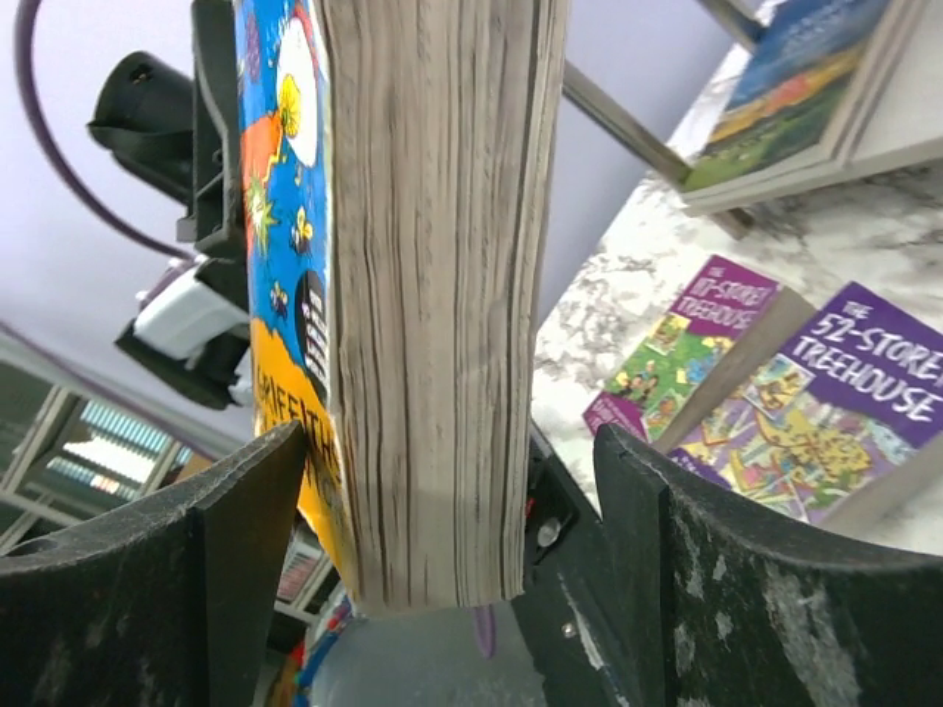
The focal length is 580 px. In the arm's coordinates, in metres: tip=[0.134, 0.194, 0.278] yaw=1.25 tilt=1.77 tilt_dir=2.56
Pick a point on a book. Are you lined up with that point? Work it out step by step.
Book: pixel (827, 438)
Where the gripper would land, going straight down: right of the picture
Error right in the picture ≈ 0.029 m, ignoring height (the point only appears left of the landing spot because of the viewpoint)
Error up in the picture ≈ 0.145 m
Picture right, in the arm's axes = (cos(yaw), sin(yaw)) = (cos(1.25), sin(1.25)) = (0.315, 0.949)
Picture up, in the arm's axes = (-sin(yaw), cos(yaw)) = (-0.949, 0.315)
Move = error right × picture right + error up × picture up = 0.029 × (0.315, 0.949) + 0.145 × (-0.949, 0.315) = (-0.128, 0.073) m
Goal = tip + move = (0.134, 0.194) + (-0.128, 0.073) = (0.006, 0.267) m
Length of the move = √((-0.128)² + 0.073²) = 0.147 m
Lined up (within 0.02 m)? 0.147 ≥ 0.02, so no
